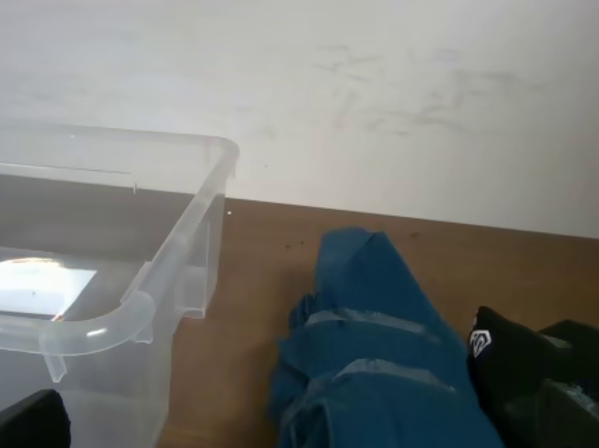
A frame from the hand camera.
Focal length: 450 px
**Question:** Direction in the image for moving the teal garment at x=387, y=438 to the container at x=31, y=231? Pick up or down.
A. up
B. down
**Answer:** A. up

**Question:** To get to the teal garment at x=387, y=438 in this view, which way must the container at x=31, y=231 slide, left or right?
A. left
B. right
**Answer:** B. right

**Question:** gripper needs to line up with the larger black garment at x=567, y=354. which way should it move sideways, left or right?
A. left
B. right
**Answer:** B. right

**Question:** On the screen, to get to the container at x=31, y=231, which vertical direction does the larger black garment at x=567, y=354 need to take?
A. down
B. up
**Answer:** B. up

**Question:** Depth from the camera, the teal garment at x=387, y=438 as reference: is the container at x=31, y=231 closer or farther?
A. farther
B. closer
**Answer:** A. farther

